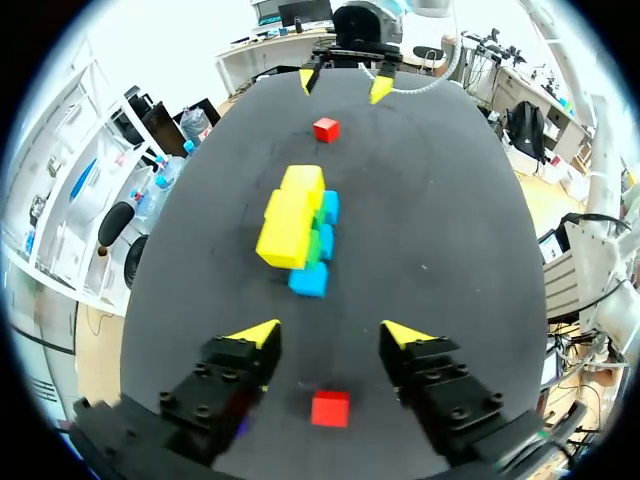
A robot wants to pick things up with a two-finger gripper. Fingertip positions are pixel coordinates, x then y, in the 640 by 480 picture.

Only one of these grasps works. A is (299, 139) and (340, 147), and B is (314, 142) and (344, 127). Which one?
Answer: B

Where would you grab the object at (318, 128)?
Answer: [[307, 130], [347, 137]]

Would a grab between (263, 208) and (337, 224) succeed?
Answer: Yes

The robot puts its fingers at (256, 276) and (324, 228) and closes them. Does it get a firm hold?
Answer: No

